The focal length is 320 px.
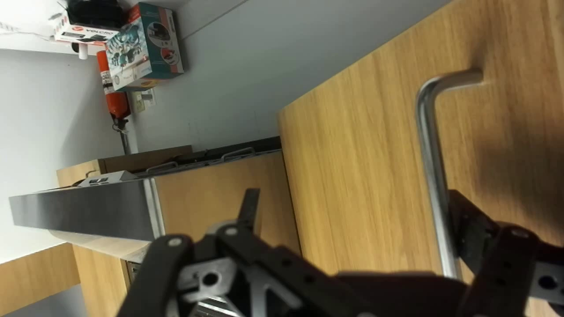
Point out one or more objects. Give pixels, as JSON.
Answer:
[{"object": "wooden cabinet", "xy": [358, 171]}, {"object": "metal handle", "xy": [435, 171]}]

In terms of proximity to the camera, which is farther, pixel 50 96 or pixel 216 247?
pixel 50 96

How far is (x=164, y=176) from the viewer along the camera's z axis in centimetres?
38.8

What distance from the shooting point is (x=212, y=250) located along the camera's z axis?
4.42 inches

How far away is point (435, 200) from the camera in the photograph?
0.156m

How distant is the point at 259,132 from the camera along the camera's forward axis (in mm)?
1075

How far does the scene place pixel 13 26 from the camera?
44.58 inches

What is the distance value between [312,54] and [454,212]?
0.830 metres

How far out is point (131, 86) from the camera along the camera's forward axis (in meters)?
1.258

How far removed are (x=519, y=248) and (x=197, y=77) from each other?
4.033ft

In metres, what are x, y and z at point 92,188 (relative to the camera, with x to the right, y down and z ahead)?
(-0.279, 0.043, 0.473)

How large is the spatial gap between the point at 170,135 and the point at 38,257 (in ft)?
4.639

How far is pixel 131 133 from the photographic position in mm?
1574

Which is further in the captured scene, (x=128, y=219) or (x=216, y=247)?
(x=128, y=219)

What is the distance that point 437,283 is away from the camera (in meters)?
0.092

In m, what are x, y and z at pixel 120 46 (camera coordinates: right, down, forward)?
(-0.605, -0.419, 1.199)

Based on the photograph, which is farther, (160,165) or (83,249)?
(83,249)

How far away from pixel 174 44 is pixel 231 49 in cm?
25.4
